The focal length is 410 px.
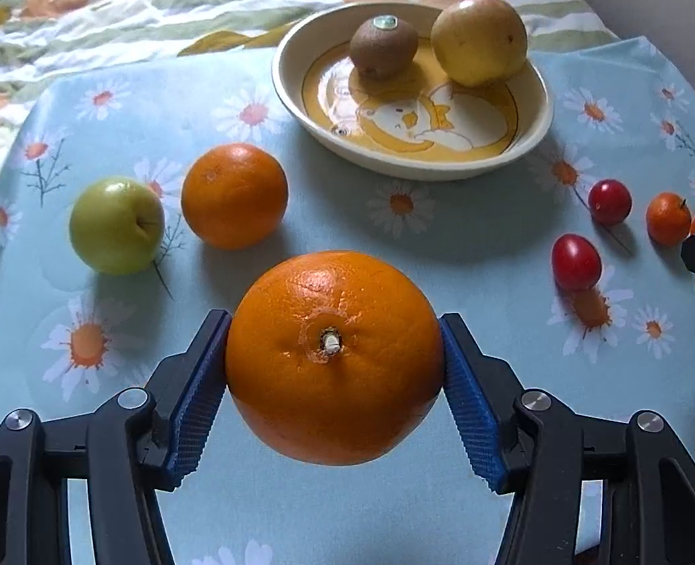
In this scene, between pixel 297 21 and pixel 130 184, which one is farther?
pixel 297 21

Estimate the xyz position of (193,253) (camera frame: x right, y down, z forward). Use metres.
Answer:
(-0.086, -0.014, 0.220)

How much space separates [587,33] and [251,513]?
899mm

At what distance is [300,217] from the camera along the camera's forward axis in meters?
0.233

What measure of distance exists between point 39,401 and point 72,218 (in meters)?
0.105

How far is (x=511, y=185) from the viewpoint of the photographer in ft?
0.817

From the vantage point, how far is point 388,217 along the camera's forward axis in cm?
23.5

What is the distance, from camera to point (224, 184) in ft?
0.617

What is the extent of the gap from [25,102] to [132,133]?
1.896 feet

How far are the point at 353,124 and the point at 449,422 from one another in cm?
19.2

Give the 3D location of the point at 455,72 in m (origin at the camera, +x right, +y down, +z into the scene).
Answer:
(0.078, -0.145, 0.257)

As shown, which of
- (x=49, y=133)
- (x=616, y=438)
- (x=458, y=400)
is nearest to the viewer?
(x=616, y=438)

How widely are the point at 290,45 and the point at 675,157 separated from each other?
34.7cm

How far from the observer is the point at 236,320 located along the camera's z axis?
10.1cm

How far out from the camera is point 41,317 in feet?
0.643

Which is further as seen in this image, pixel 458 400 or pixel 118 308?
pixel 118 308

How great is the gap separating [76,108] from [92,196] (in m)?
0.171

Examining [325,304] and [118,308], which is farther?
[118,308]

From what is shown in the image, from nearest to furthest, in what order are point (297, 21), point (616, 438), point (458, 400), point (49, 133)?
point (616, 438) < point (458, 400) < point (49, 133) < point (297, 21)

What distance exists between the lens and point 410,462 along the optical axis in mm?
177

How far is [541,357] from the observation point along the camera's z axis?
7.88 inches

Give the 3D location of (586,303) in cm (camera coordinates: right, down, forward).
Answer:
(14.0, 1.7, 21.4)

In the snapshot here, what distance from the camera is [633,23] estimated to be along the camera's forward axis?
704 millimetres
